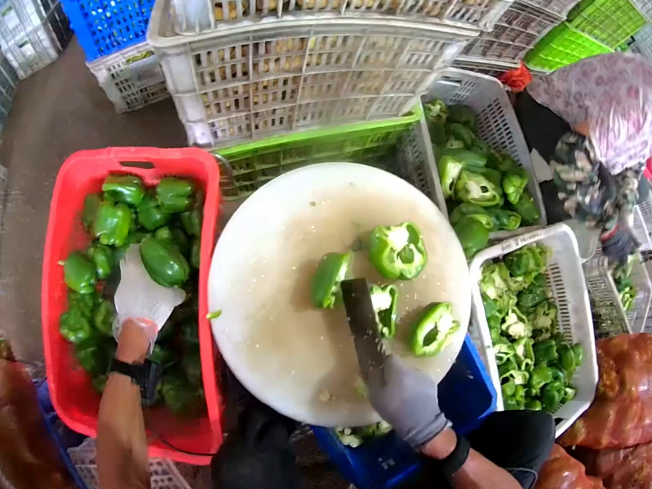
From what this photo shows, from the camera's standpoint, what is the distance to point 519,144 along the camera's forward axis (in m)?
0.662

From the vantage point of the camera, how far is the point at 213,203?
19.40 inches

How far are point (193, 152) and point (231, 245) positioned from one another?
0.192 m

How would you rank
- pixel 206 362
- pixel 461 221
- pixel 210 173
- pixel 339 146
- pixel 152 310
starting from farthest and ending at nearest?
pixel 339 146, pixel 461 221, pixel 210 173, pixel 206 362, pixel 152 310

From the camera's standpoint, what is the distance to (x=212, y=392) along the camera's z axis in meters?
0.433

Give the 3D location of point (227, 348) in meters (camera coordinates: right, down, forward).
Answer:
(-0.163, 0.168, 0.443)

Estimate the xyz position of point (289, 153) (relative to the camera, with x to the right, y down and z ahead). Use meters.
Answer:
(-0.086, -0.204, 0.646)

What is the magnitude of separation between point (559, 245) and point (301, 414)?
0.792 m

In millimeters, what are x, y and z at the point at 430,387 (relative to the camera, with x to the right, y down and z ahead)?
(140, 204, 364)

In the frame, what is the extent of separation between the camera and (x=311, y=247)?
50.3cm

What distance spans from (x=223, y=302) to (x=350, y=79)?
43.1cm

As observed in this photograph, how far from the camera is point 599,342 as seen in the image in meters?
0.664

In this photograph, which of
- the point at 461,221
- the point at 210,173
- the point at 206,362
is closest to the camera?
the point at 206,362

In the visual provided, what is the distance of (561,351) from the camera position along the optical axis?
65.6 cm

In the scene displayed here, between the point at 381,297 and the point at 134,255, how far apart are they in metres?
0.424

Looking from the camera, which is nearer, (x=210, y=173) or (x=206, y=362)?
(x=206, y=362)

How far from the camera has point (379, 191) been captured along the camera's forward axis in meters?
0.545

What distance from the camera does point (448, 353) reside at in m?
0.493

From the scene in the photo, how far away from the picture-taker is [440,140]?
32.28 inches

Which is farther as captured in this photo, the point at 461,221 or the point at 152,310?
the point at 461,221

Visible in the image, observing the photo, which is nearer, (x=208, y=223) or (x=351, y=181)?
(x=208, y=223)

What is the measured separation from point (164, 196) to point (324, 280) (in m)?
0.397

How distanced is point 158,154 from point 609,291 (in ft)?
4.433
